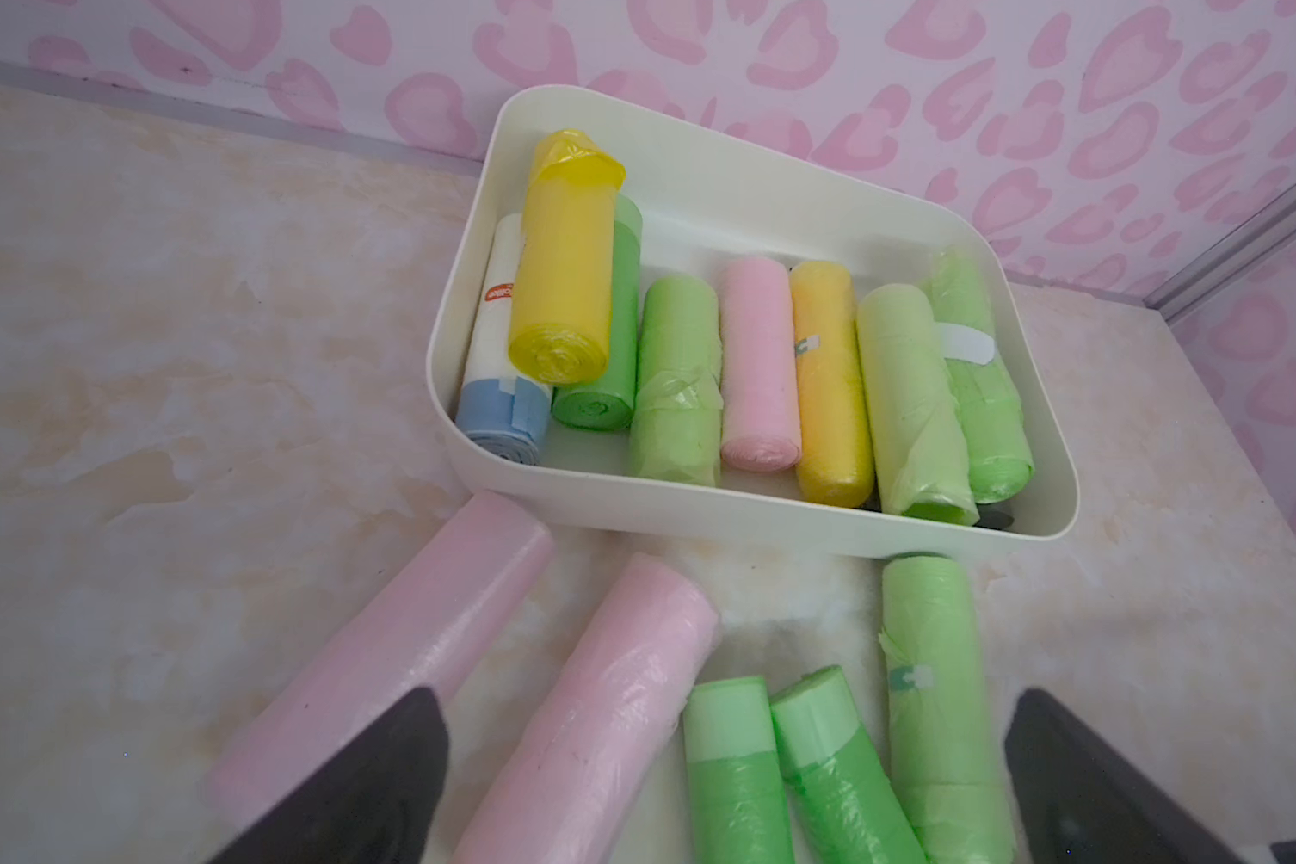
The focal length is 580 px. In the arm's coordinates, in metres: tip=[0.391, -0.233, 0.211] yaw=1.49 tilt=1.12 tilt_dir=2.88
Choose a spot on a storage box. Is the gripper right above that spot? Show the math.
Storage box: at (729, 197)
Spot straight below the gripper: (577, 782)
Error right in the image ~ 0.061 m
Error up in the image ~ 0.343 m
Image right, in the arm's axes = (cos(yaw), sin(yaw)) = (cos(1.49), sin(1.49)) = (0.081, 0.997)
Image up, in the arm's axes = (-sin(yaw), cos(yaw)) = (-0.997, 0.081)
Move = error right * image right + error up * image up = 0.061 * (0.081, 0.997) + 0.343 * (-0.997, 0.081) = (-0.337, 0.089) m
New position = tip + move = (0.391, -0.233) + (-0.337, 0.089) = (0.054, -0.144) m
Distance to move = sqrt((-0.337)**2 + 0.089**2) = 0.349 m
Lined up (within 0.02 m)? 0.349 >= 0.02, so no
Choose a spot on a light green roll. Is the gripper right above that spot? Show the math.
Light green roll: at (941, 735)
Spot straight below the gripper: (577, 782)
Error right in the image ~ 0.169 m
Error up in the image ~ 0.021 m
Image right, in the arm's axes = (cos(yaw), sin(yaw)) = (cos(1.49), sin(1.49)) = (0.081, 0.997)
Image up, in the arm's axes = (-sin(yaw), cos(yaw)) = (-0.997, 0.081)
Move = error right * image right + error up * image up = 0.169 * (0.081, 0.997) + 0.021 * (-0.997, 0.081) = (-0.007, 0.170) m
New position = tip + move = (0.391, -0.233) + (-0.007, 0.170) = (0.384, -0.063) m
Distance to move = sqrt((-0.007)**2 + 0.170**2) = 0.170 m
Lined up (within 0.02 m)? 0.170 >= 0.02, so no
